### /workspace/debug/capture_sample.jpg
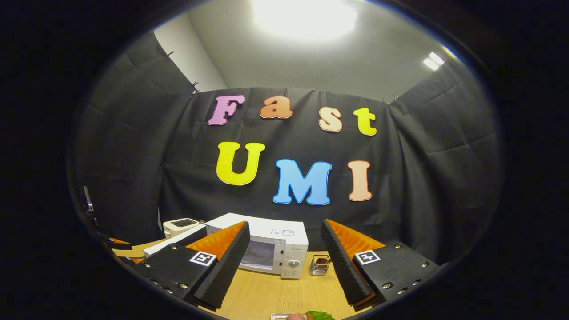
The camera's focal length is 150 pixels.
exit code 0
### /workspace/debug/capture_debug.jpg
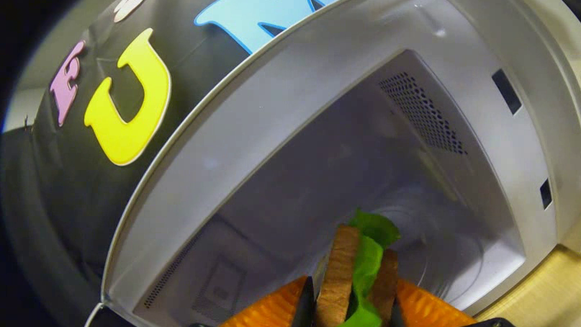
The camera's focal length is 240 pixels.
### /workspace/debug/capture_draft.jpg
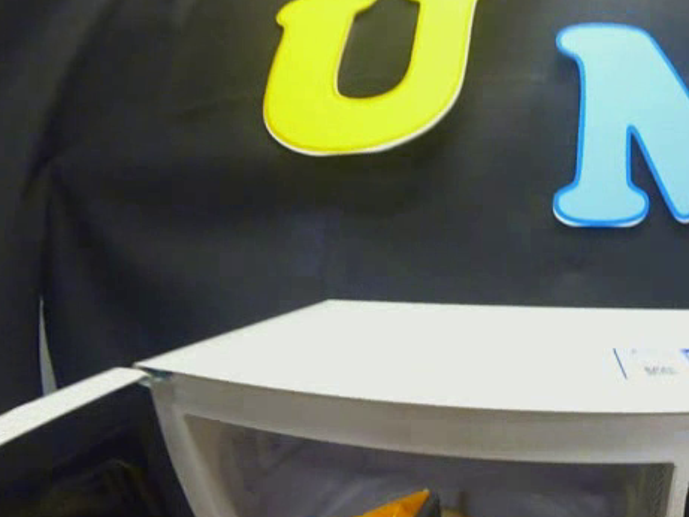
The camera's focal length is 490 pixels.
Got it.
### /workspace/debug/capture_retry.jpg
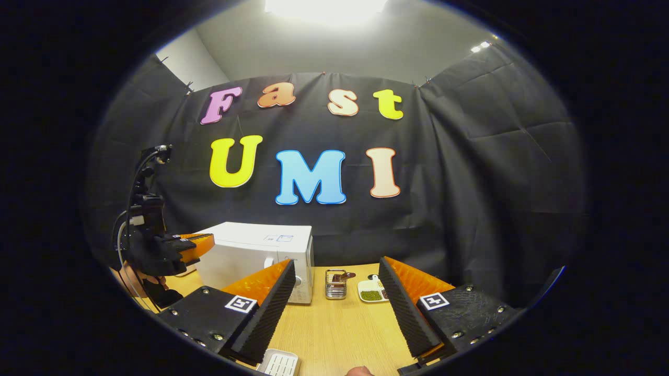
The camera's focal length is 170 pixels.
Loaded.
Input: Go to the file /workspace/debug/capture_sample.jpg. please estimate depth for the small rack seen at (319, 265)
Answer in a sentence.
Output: The z-distance from the camera to the small rack seen at (319, 265) is 452 millimeters.
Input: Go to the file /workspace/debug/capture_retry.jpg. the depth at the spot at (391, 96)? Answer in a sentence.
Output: Along the camera's viewing axis, the spot at (391, 96) is 903 millimeters out.
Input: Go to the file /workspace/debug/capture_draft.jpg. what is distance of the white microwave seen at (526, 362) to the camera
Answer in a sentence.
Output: Measured from the camera, the white microwave seen at (526, 362) is 244 millimeters away.
